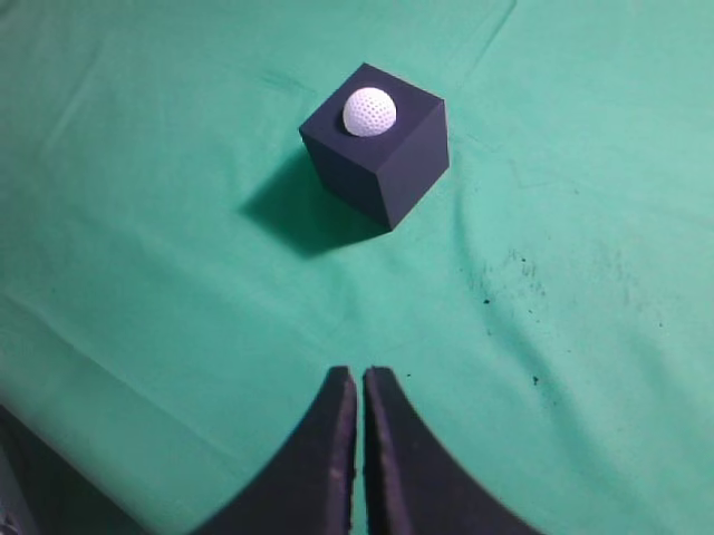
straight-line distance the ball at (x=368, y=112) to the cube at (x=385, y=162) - 4.0 centimetres
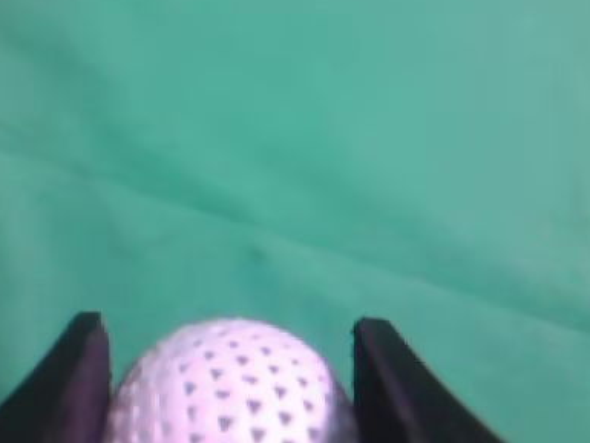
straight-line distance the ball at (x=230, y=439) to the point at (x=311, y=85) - 16.8 centimetres
